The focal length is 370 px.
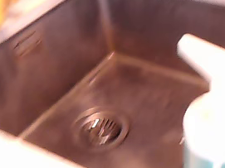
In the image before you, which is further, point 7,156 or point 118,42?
point 118,42

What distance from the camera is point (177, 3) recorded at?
0.741 meters

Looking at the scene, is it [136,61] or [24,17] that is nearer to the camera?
[24,17]

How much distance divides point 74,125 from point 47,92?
0.279 ft

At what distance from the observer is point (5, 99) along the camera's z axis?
699 mm

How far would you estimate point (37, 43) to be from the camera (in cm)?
72.8

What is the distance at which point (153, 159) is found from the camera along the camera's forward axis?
26.43 inches

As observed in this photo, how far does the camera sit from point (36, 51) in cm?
73.1

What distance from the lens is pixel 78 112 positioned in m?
0.793

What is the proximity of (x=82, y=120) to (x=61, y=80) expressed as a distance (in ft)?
0.320

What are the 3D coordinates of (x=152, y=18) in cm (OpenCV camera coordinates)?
(8.3, -13.6, 79.8)

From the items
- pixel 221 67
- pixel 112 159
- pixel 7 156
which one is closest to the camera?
pixel 221 67

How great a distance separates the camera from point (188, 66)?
0.817 metres

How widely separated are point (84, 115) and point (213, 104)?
540mm

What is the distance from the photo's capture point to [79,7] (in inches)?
31.34

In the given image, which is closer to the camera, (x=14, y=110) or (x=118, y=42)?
(x=14, y=110)

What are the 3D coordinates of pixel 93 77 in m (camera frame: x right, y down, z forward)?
(-0.043, -0.014, 0.877)

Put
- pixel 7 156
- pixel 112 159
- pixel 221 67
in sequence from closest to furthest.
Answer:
1. pixel 221 67
2. pixel 7 156
3. pixel 112 159

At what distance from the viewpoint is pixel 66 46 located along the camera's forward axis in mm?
797

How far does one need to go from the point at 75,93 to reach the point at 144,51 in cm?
18.2

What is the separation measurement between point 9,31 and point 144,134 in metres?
0.298

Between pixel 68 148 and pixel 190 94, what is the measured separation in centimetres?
28.0

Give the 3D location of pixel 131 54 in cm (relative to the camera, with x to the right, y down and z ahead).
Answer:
(4.5, -7.0, 89.4)
